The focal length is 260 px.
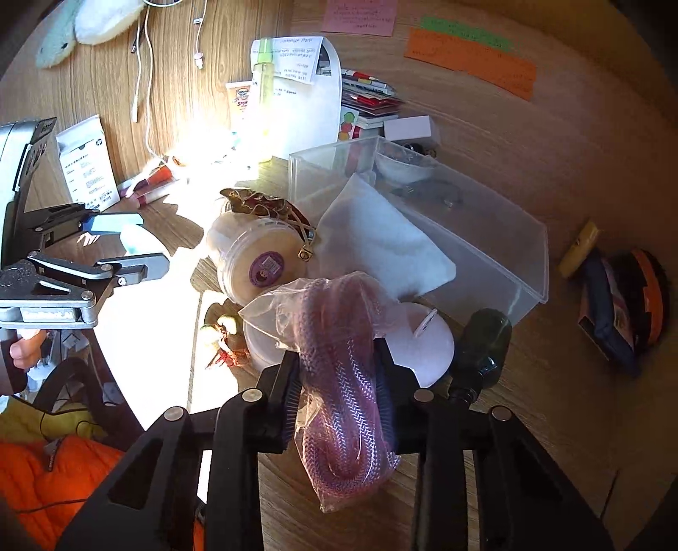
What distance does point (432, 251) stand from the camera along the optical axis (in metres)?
0.18

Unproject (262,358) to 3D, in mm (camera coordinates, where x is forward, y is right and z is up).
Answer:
(144, -43, -45)

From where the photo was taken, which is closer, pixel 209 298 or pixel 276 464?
pixel 276 464

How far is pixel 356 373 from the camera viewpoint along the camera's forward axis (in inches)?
3.84

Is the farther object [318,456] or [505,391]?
[505,391]

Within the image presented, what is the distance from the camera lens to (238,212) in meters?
0.19

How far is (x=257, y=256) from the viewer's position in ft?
0.54

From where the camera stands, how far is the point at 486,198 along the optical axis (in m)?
0.27

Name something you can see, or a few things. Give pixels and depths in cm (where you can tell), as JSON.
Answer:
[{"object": "white bowl", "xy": [401, 167], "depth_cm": 32.6}, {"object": "clear bin", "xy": [487, 237]}, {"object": "bagged pink cord", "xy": [343, 382]}]

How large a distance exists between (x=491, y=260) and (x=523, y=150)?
0.925 feet

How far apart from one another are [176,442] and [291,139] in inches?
16.71

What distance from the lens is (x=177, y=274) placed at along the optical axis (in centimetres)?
21.1

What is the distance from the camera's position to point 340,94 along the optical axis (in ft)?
0.91

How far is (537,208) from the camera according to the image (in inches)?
12.41

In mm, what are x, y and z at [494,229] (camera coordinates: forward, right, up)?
(279, 200, 65)

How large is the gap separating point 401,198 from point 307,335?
11.85 inches

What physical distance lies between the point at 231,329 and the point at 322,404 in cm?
10.2

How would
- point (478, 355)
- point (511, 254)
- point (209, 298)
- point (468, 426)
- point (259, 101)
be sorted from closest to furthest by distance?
point (468, 426) < point (478, 355) < point (209, 298) < point (511, 254) < point (259, 101)
